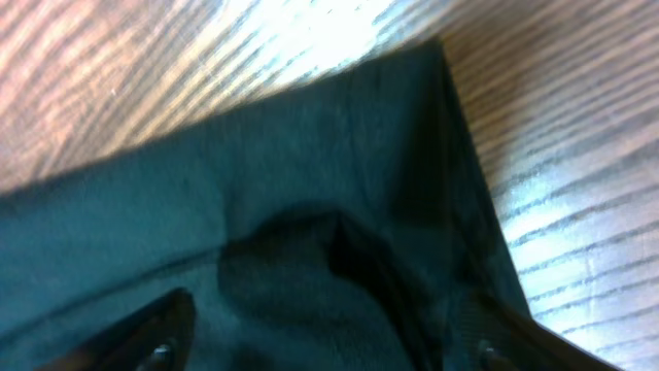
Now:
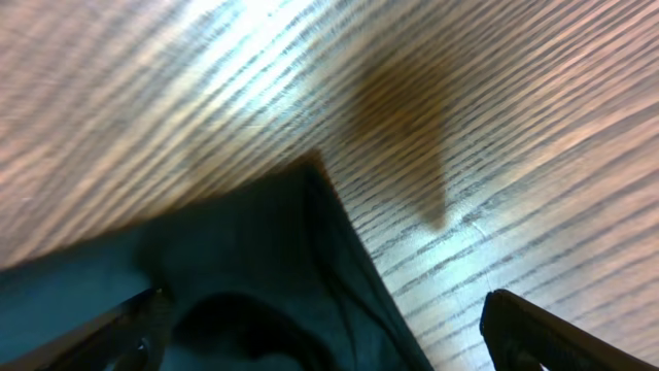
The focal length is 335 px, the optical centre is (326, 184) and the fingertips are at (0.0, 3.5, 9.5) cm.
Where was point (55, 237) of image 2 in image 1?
[136, 138]
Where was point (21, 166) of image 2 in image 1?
[108, 52]
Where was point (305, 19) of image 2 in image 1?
out of view
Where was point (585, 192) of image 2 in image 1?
out of view
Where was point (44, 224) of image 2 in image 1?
[128, 121]
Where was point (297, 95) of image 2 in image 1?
out of view
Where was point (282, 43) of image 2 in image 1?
out of view
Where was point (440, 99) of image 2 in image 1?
out of view
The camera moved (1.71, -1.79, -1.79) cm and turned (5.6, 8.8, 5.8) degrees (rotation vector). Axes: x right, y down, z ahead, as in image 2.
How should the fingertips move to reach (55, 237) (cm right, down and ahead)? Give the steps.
Match in image 1: (136, 138)
Lens distortion: small
Corrected for the turn = (136, 138) rotated by (-5.6, -8.8, -5.8) degrees = (60, 192)
Shift in y = 192 - 237 = -45 px
Pixels from centre = 192 - 184 = 8 px
Depth = (focal length * move down - pixels from centre * move ahead) / shift = (335 * (-1.79) - 8 * (-1.79)) / (-45) = (-599.65 - (-14.32)) / (-45) = -585.33 / (-45) = 13.0 cm
Right of the camera ~ -10.7 cm
Down from the camera ~ 2.1 cm
From the fingertips = (right, down, depth) - fingertips = (-10.7, 2.1, 13.0) - (0.0, 3.5, 9.5) = (-10.7, -1.4, 3.5) cm
Would closing now pinch that exact spot? no
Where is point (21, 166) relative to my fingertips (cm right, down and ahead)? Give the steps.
Match in image 1: (108, 52)
Lens distortion: small
Corrected for the turn = (108, 52) rotated by (-5.6, -8.8, -5.8) degrees = (23, 102)
Shift in y = 102 - 166 = -64 px
Pixels from centre = 102 - 184 = -82 px
Depth = (focal length * move down - pixels from centre * move ahead) / shift = (335 * (-1.79) - (-82) * (-1.79)) / (-64) = (-599.65 - 146.78) / (-64) = -746.43 / (-64) = 11.7 cm
Right of the camera ~ -10.8 cm
Down from the camera ~ -0.6 cm
From the fingertips = (right, down, depth) - fingertips = (-10.8, -0.6, 11.7) - (0.0, 3.5, 9.5) = (-10.8, -4.1, 2.2) cm
Would closing now pinch that exact spot? no
